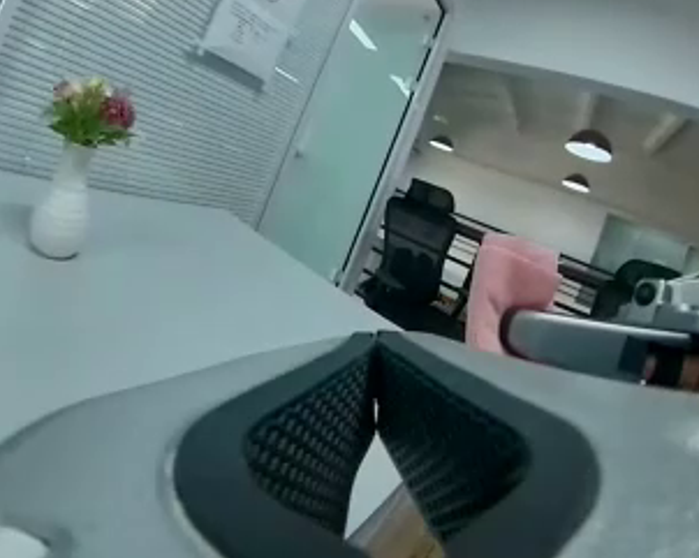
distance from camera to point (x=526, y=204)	4.3 metres
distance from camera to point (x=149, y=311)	0.6 metres
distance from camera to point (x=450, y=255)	2.2 metres
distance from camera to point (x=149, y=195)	1.1 metres
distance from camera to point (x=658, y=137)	3.3 metres
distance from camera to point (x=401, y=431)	0.1 metres
